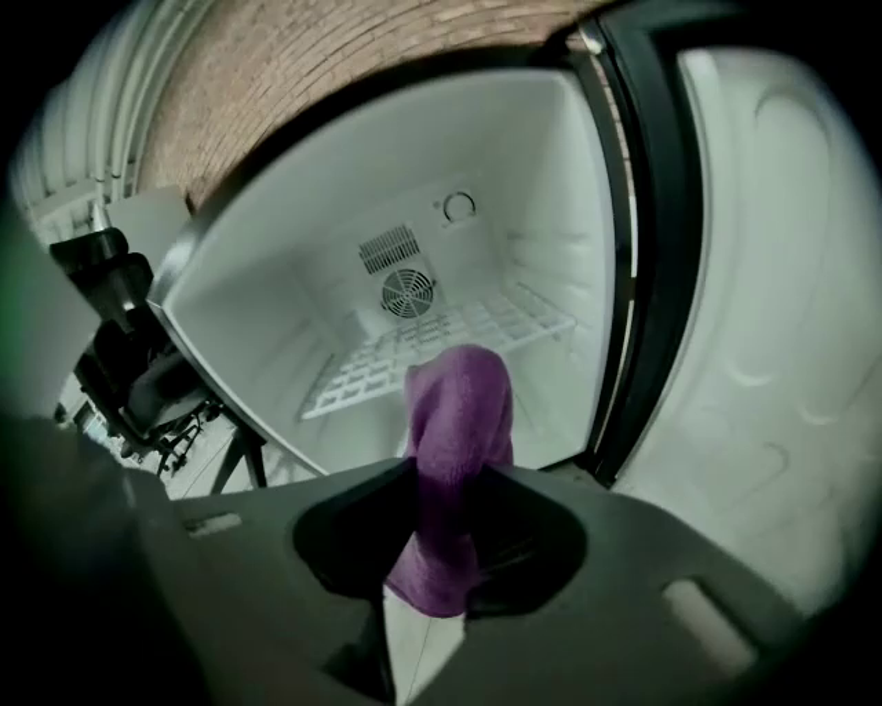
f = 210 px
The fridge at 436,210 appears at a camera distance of 25.5 cm.
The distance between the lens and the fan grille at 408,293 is 31.6 cm.
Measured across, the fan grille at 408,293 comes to 8.1 cm.
